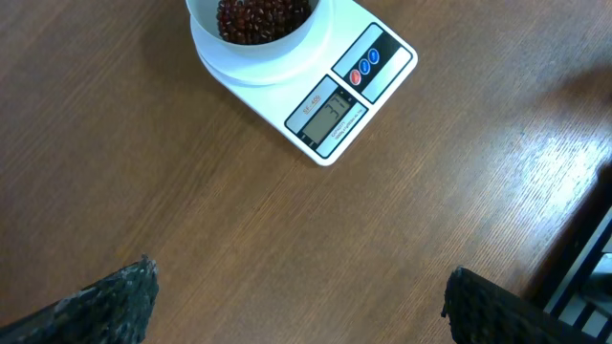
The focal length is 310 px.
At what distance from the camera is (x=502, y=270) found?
0.30m

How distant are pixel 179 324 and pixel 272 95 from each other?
0.809 feet

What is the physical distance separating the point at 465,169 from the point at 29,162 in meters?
0.47

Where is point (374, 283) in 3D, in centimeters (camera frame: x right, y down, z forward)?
(6.6, 10.7, 30.1)

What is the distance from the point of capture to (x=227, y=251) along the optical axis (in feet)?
1.03

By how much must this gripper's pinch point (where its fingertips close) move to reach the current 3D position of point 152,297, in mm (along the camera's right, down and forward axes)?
(-46, 4, -1)

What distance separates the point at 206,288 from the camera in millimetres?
310

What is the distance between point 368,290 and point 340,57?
233 millimetres

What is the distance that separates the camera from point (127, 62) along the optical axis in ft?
1.16

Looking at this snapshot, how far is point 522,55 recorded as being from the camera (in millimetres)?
325

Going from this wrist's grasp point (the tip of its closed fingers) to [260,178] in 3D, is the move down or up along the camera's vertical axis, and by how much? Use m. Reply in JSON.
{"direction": "up", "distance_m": 0.028}

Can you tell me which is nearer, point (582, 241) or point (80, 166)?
point (582, 241)

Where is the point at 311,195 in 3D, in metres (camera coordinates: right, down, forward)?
(0.005, 0.023, 0.317)

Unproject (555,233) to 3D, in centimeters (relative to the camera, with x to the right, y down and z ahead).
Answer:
(24.1, 5.9, 29.8)

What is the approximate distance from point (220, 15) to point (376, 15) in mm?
167

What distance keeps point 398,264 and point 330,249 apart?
0.07 m

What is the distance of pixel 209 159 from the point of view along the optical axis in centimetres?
33.0

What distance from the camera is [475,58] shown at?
0.33 metres

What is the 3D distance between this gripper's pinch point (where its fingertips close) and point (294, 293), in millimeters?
226

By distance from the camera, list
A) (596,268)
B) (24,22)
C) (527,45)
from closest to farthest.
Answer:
(596,268) → (527,45) → (24,22)

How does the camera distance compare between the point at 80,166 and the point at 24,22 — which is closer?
the point at 80,166

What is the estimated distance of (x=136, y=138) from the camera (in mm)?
339

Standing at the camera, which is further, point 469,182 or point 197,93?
point 197,93

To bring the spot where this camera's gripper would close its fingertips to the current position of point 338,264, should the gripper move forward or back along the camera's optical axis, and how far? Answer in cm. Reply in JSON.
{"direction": "forward", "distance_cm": 21.1}

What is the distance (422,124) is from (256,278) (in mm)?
230

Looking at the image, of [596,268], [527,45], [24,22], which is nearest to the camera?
[596,268]

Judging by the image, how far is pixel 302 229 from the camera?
31.3 cm
